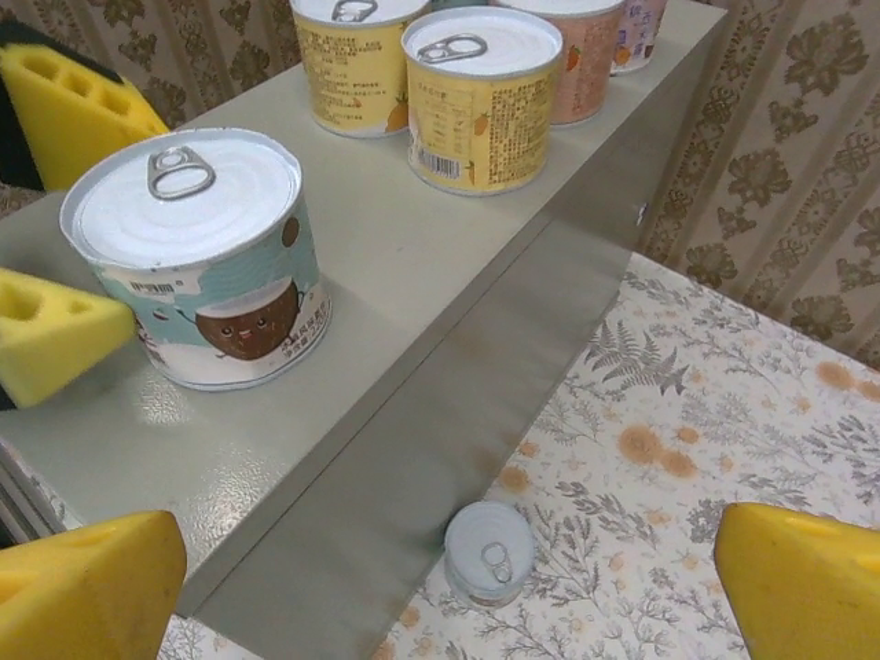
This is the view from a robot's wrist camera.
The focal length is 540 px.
Which would a tape measure from the camera show a smaller reading for, the white-lidded can at (x=490, y=542) or the yellow-labelled can at (x=349, y=37)?
the yellow-labelled can
Counting the yellow-labelled can at (x=349, y=37) and the white-lidded can at (x=490, y=542), how many lie further left in the image than the white-lidded can at (x=490, y=542): one or none?
one
In standard image pixel coordinates, would the check x(the yellow-labelled can at (x=349, y=37)) > x(the white-lidded can at (x=490, y=542)) pass?
no
